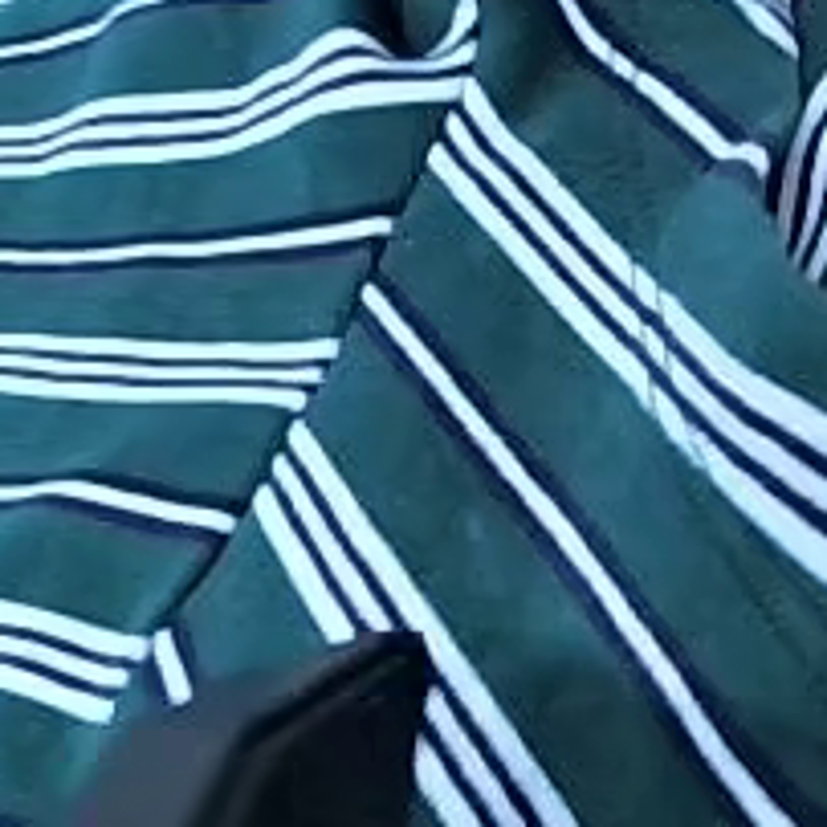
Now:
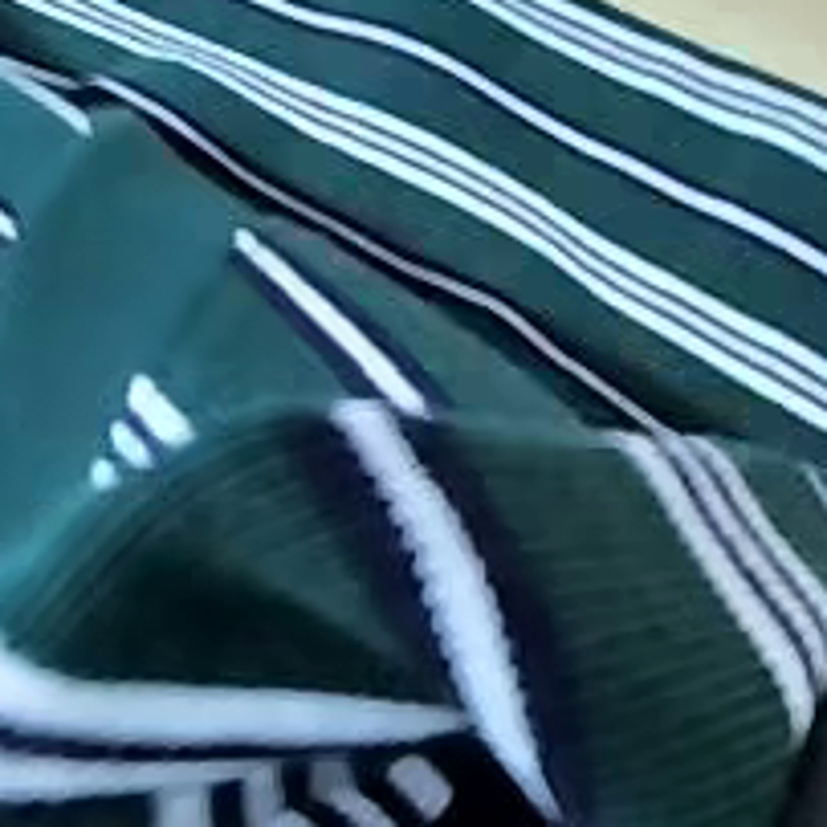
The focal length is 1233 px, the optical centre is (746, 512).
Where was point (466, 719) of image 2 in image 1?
moved
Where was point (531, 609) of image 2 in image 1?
moved
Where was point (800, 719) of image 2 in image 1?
on the gripper
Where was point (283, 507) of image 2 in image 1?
moved
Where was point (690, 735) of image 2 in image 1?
on the gripper
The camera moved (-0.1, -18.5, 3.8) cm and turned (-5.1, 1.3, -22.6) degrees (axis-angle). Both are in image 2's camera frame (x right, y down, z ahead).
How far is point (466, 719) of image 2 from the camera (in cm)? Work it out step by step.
Same point in image 1: it moved, so can't triangulate
Depth: about 6.5 cm
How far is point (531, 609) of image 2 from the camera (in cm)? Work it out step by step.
Same point in image 1: it moved, so can't triangulate
Depth: about 6.3 cm
